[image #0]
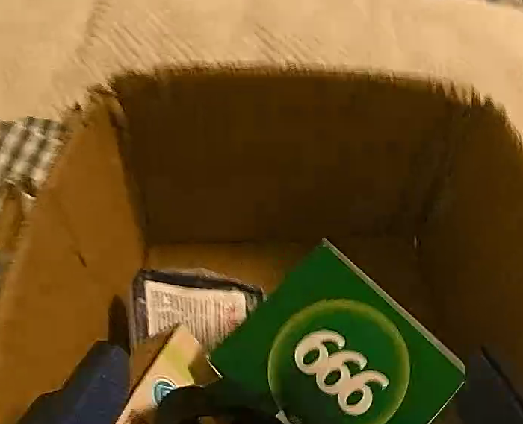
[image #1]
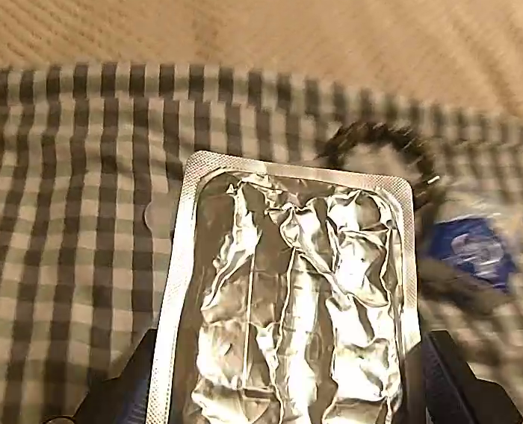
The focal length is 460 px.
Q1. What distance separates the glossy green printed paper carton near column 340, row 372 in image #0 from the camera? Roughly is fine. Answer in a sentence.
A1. Seen from the camera, the glossy green printed paper carton near column 340, row 372 in image #0 lies at a depth of 6 inches.

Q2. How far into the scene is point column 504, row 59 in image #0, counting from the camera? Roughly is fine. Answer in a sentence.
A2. Seen from the camera, point column 504, row 59 in image #0 lies at a depth of 16 inches.

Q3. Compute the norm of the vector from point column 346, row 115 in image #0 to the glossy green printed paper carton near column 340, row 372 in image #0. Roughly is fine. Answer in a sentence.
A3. The Euclidean distance from point column 346, row 115 in image #0 to the glossy green printed paper carton near column 340, row 372 in image #0 measures 5 inches.

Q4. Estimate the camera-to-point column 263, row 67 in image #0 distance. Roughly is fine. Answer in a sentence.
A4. From where the picture was taken, point column 263, row 67 in image #0 is about 8 inches away.

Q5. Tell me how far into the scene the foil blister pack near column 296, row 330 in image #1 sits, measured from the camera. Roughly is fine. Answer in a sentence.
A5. The distance between the lens and the foil blister pack near column 296, row 330 in image #1 is 4 inches.

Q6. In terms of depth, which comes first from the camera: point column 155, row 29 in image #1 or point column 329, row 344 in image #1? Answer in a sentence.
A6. Weighing point column 155, row 29 in image #1 against point column 329, row 344 in image #1 for camera distance, the nearer is point column 329, row 344 in image #1.

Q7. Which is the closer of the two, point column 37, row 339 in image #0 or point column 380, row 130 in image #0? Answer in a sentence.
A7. Between point column 37, row 339 in image #0 and point column 380, row 130 in image #0, the one more in the foreground is point column 37, row 339 in image #0.

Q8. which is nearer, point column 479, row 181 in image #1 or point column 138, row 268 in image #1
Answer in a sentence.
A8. Of point column 479, row 181 in image #1 and point column 138, row 268 in image #1, the one in front from the camera's view is point column 138, row 268 in image #1.

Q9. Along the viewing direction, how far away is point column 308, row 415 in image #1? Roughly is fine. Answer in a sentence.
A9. Measured from the camera, point column 308, row 415 in image #1 is 4 inches away.

